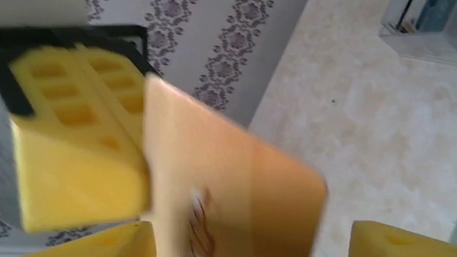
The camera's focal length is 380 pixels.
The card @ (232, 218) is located two centimetres from the end effector's fingertips.
